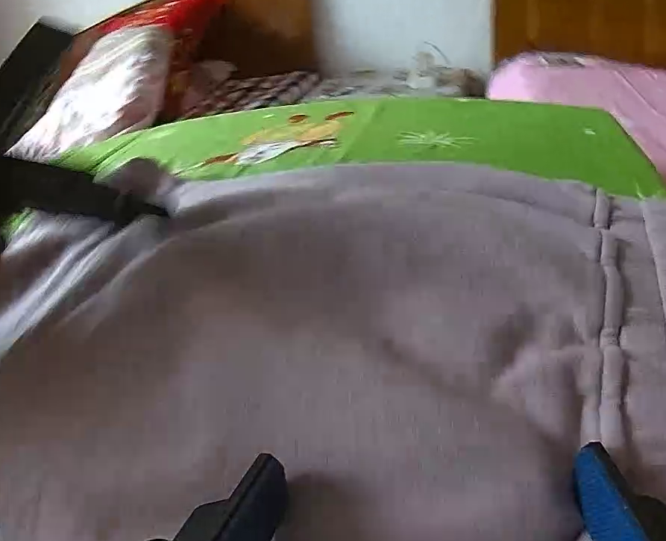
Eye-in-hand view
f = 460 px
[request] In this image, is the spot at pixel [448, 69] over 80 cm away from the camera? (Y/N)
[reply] Y
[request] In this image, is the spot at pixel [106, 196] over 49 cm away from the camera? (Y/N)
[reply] N
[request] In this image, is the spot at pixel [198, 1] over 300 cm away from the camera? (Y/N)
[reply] N
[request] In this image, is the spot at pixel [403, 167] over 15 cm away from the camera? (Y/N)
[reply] Y
